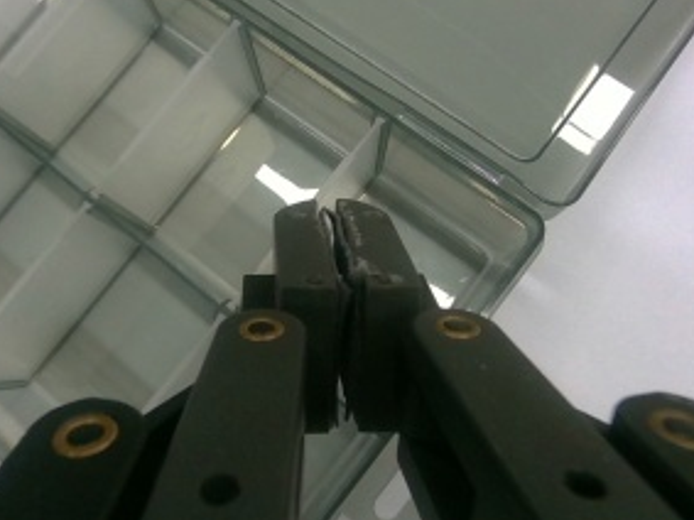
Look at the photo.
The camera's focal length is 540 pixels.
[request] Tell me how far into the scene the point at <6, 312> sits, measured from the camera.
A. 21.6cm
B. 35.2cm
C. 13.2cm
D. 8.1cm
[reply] C.
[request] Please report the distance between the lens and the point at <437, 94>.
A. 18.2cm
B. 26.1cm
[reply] A.
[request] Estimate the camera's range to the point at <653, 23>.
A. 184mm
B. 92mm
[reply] A.
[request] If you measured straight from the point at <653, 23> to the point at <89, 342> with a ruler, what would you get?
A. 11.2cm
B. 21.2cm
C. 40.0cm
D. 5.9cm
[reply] B.
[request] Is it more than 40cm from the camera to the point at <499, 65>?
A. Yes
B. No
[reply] B.
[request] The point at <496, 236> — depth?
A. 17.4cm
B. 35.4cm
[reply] A.
